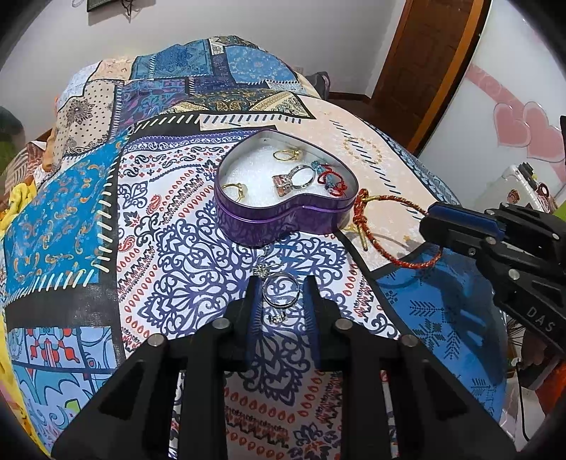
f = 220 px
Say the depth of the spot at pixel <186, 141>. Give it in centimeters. 19.1 centimeters
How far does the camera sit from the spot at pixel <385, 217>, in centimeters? 18.5 centimeters
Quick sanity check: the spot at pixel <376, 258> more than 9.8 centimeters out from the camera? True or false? true
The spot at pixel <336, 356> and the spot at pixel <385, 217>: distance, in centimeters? 15.1 centimeters
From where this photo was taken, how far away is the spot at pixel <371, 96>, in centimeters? 179.1 centimeters
